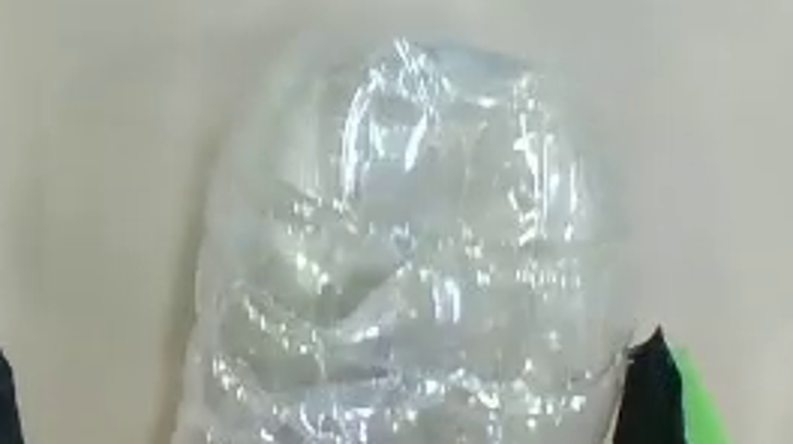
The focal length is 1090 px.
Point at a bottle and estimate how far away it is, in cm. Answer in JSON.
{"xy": [407, 346], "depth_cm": 14.0}
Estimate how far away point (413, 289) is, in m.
0.14
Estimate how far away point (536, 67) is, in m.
0.16
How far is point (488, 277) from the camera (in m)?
0.14
